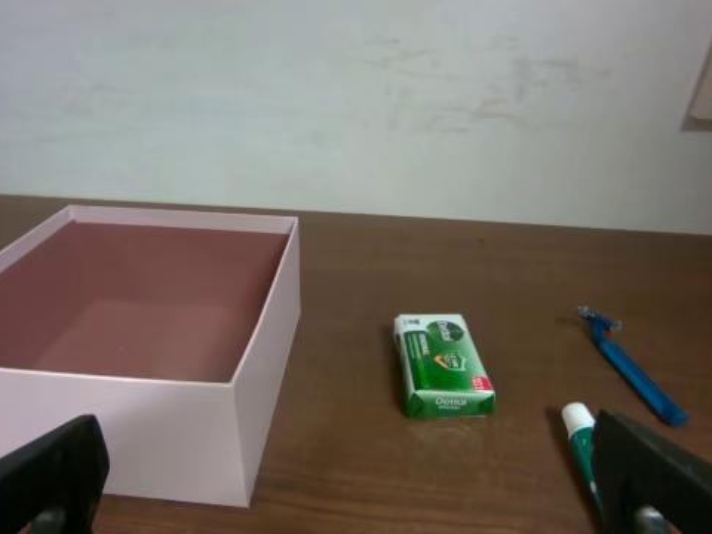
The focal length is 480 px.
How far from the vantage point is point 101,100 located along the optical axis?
580 mm

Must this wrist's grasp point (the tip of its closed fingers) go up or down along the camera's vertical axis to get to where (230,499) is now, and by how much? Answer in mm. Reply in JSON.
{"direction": "down", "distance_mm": 91}

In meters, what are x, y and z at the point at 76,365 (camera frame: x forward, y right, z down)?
(0.358, -0.214, 0.075)

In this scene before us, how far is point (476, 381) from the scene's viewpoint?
1.057ft

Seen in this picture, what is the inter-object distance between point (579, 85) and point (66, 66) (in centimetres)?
60.0

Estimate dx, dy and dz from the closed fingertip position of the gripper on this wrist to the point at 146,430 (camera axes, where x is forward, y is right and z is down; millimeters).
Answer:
(135, -98, 45)

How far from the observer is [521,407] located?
1.117 feet

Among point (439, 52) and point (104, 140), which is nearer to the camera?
point (439, 52)

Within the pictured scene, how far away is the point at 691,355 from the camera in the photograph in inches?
15.79

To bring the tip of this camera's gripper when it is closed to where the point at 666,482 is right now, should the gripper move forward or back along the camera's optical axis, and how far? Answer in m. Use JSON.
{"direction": "back", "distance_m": 0.025}

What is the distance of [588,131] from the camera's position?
564 mm

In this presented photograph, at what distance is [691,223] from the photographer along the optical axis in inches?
24.10

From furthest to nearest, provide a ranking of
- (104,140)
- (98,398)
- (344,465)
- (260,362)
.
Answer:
(104,140) > (344,465) > (260,362) > (98,398)

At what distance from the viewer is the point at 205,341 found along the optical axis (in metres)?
0.39

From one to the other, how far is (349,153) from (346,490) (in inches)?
16.43

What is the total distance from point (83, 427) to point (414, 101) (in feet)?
1.75

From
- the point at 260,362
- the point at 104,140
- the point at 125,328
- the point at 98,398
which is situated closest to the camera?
the point at 98,398

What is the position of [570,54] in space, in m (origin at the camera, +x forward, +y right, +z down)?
(0.526, 0.231, -0.230)

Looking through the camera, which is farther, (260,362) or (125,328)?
(125,328)

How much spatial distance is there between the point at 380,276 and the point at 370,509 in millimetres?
258

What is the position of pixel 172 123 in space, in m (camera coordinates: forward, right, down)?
(0.589, -0.229, -0.179)

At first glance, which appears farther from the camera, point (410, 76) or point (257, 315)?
point (410, 76)

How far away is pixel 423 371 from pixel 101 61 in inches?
20.59

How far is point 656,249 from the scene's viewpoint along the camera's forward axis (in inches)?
22.50

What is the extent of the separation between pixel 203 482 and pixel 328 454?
0.08m

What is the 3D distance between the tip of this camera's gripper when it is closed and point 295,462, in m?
0.22

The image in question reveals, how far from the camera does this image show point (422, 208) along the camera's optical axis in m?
0.62
